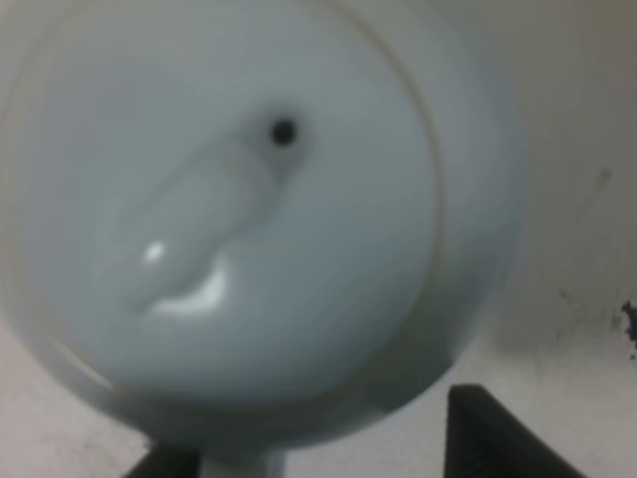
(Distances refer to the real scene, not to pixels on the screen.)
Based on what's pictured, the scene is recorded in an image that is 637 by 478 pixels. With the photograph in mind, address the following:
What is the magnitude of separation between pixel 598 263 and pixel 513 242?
1.8 cm

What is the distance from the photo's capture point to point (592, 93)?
13.9 centimetres

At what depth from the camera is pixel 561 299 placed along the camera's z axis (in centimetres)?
14.7

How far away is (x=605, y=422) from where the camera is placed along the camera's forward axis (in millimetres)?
152

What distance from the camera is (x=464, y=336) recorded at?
0.151m

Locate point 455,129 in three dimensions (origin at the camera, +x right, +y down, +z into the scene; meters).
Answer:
(0.030, -0.024, 0.146)

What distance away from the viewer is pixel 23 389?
0.164m

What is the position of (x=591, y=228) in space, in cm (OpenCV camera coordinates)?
(5.8, -0.2, 14.4)

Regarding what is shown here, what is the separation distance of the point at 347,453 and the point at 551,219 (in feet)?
0.233

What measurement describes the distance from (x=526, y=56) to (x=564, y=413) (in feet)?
0.258

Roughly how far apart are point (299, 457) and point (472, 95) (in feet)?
0.302

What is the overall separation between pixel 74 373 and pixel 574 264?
11.8cm

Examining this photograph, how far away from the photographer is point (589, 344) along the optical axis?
149 mm

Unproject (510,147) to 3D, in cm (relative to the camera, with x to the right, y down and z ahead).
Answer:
(4.0, -1.9, 14.2)

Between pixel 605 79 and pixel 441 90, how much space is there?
0.106ft

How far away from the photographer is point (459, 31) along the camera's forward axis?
0.455ft

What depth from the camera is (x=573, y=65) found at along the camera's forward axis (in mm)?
138

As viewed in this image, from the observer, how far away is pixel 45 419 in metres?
0.165
